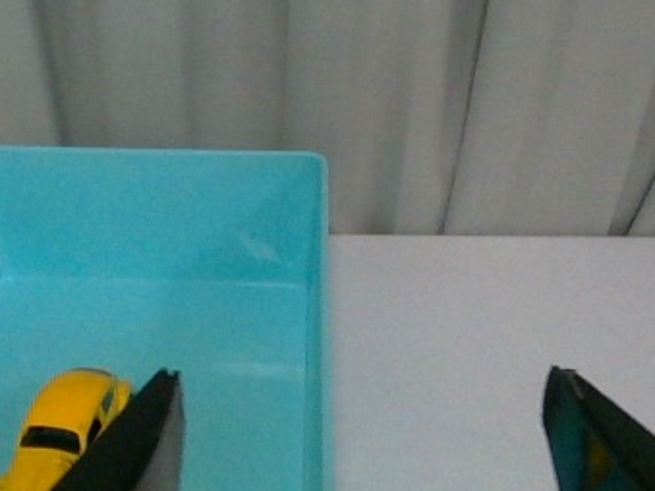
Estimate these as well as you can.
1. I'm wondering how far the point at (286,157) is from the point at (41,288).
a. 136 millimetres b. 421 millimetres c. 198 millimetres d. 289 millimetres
c
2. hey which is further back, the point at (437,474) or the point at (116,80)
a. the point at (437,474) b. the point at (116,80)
b
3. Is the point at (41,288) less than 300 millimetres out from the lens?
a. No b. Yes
a
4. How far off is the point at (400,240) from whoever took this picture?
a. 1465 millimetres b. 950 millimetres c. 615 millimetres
c
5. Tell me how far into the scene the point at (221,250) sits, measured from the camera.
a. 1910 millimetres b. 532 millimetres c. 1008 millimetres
b
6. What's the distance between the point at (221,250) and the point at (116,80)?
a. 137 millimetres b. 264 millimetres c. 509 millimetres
a
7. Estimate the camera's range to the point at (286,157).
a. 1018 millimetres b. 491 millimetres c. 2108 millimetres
b
